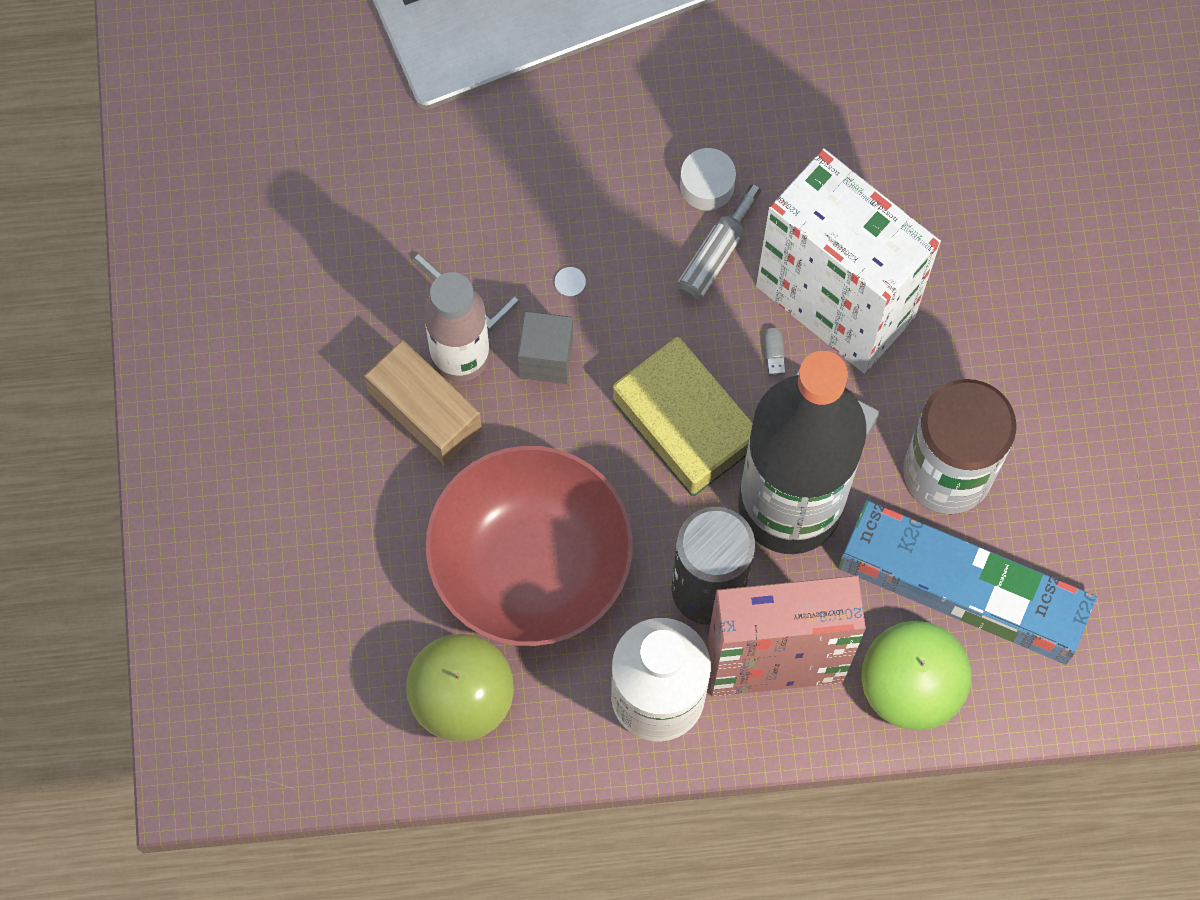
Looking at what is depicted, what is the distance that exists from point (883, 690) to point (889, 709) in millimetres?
15

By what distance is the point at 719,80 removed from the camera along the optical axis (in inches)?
83.44

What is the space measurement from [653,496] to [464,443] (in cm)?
14.4

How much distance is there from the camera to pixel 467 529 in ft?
6.57

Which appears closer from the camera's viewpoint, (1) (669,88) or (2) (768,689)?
(2) (768,689)

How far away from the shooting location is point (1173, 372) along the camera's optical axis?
2.05m

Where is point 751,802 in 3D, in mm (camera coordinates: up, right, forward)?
(-327, 141, 2573)

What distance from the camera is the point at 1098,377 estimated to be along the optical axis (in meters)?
2.05

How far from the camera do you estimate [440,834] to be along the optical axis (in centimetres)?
256.4

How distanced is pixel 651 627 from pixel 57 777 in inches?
35.39

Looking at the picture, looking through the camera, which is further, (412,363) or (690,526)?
(412,363)

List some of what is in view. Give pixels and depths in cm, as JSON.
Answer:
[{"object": "block", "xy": [423, 402], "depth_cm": 199.9}, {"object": "screwdriver", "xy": [716, 249], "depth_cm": 205.7}]

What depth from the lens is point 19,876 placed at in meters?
2.55

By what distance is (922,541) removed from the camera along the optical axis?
1.97m

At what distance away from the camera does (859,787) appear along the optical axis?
257.8cm

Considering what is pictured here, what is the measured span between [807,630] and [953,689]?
156 millimetres

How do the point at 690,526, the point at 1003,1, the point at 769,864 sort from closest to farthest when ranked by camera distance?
the point at 690,526
the point at 1003,1
the point at 769,864

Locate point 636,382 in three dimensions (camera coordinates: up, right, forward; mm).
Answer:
(49, 26, 2009)
